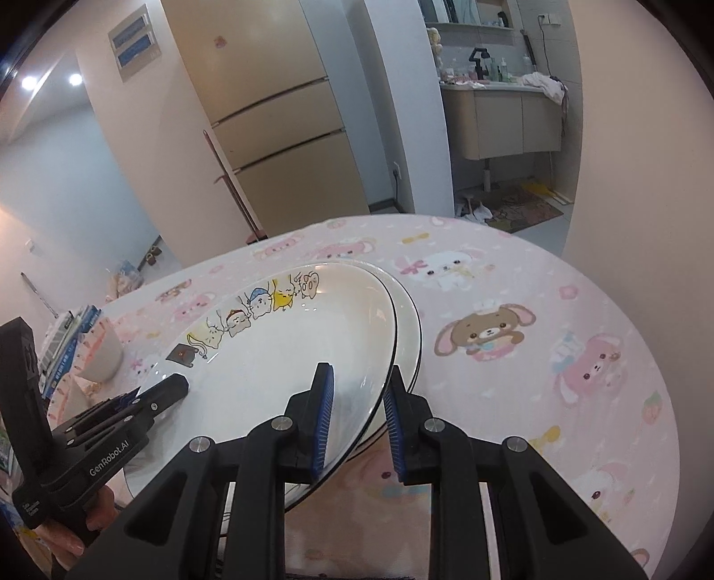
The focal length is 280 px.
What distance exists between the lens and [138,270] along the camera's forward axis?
2.498 metres

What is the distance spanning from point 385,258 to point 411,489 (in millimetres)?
244

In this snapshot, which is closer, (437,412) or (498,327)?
(437,412)

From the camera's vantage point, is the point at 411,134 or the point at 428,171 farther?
the point at 428,171

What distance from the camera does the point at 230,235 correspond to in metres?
1.728

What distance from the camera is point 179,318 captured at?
1.170ft

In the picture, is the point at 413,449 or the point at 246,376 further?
the point at 246,376

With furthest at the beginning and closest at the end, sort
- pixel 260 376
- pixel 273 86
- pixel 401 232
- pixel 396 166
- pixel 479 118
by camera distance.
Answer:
pixel 396 166
pixel 479 118
pixel 273 86
pixel 401 232
pixel 260 376

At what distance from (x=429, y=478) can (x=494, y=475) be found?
2.1 cm

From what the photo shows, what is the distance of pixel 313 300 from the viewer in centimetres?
20.5

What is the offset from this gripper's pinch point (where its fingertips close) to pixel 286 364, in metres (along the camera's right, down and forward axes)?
(-0.050, 0.008, 0.054)

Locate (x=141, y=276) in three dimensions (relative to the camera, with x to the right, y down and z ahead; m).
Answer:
(-2.393, -0.263, 2.356)

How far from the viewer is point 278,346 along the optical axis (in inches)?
7.71

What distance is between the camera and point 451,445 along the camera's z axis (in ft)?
0.221

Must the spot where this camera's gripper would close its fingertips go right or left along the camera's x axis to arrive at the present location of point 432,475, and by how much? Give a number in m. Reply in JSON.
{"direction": "right", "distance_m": 0.021}

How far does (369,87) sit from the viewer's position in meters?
1.234

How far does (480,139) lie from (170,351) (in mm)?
1515

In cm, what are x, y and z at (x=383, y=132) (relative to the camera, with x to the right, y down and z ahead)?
(15.7, -96.5, 136.3)

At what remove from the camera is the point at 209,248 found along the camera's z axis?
176.9 centimetres

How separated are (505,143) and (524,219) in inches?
19.46

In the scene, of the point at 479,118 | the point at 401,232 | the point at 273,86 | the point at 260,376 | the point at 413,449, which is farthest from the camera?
the point at 479,118

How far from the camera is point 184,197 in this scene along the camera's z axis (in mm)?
1466

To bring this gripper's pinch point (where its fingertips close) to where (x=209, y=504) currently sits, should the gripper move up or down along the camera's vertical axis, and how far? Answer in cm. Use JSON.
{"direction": "down", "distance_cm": 1.7}

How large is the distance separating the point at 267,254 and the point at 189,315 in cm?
15.3

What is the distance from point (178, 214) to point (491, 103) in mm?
2020

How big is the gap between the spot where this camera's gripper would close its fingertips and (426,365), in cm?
10.3

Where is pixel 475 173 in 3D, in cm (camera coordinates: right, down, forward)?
(84.4, -90.4, 167.8)
